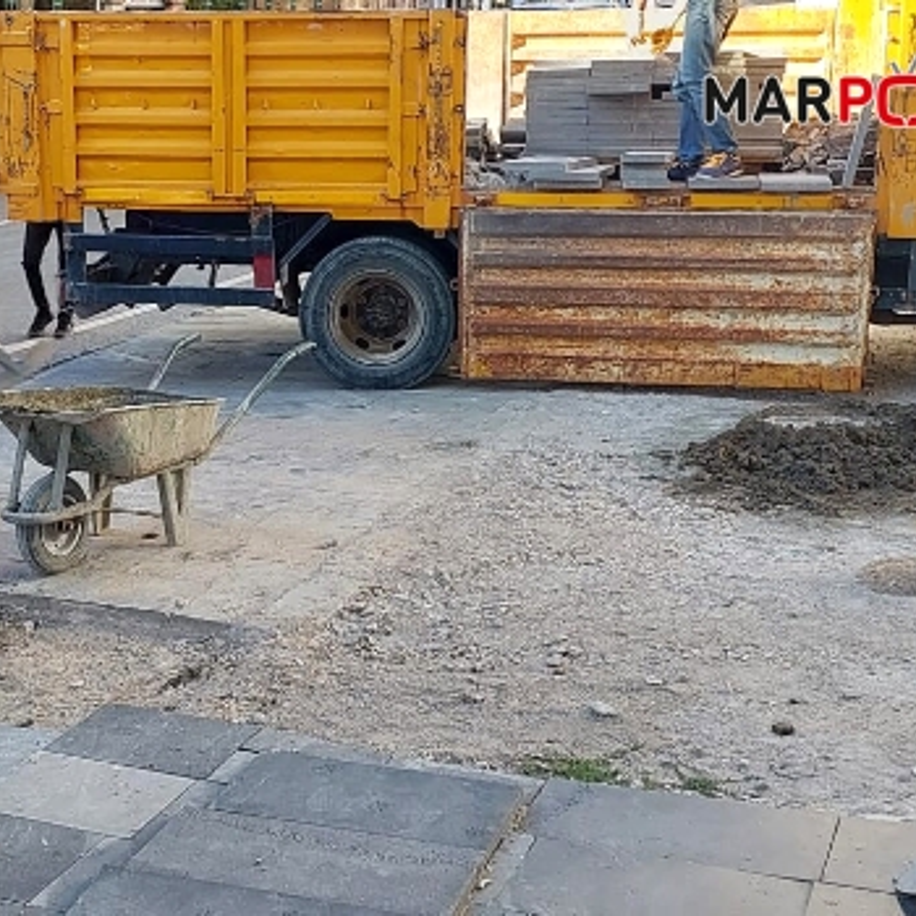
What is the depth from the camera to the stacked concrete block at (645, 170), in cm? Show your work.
Edges: (618, 160), (672, 160)
Actual span across the view ≈ 29.4 cm
Apparent span = 672 − 618 = 54 px
Focal length ≈ 1760 px
Distance = focal length × actual span ÷ apparent span = 1760 × 29.4 ÷ 54 = 958.2 cm
